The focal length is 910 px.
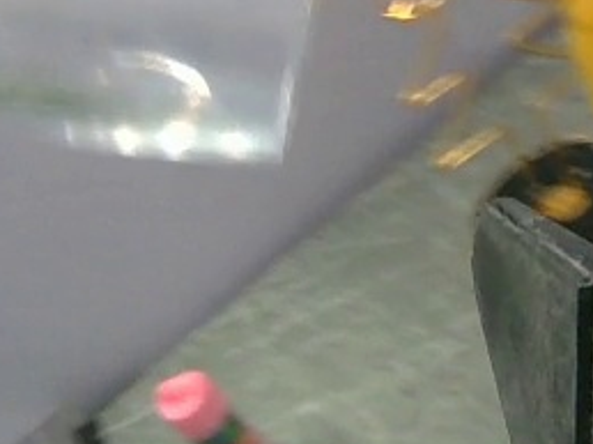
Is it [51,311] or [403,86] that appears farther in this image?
[403,86]

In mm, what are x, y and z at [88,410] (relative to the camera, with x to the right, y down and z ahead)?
(-217, 193, 961)

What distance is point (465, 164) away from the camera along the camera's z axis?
893 mm

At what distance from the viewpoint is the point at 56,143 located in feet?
2.717

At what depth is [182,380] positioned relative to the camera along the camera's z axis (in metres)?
0.673

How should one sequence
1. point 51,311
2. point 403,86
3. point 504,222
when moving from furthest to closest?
point 403,86
point 51,311
point 504,222

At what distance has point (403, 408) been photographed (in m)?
0.723

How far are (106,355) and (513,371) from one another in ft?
2.783

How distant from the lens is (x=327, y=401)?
0.767 m

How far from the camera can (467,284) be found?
0.779 m

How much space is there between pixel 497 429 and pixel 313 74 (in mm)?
399

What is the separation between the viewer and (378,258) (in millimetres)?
859

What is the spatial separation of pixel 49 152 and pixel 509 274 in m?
0.746

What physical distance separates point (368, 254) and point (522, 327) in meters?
0.743

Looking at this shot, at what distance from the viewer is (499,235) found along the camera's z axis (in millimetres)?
138

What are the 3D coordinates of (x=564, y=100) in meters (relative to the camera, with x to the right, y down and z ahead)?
(0.259, -0.119, 0.879)

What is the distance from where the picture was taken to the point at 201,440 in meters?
0.675

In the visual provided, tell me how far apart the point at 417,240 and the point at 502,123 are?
0.158 m

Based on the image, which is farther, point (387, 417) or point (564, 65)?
point (564, 65)

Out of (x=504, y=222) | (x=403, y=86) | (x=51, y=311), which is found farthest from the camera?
(x=403, y=86)

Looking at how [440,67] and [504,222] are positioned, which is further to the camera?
[440,67]

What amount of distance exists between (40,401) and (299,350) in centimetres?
29.2

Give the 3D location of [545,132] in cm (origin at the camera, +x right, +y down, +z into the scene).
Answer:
(23.5, -8.6, 86.1)
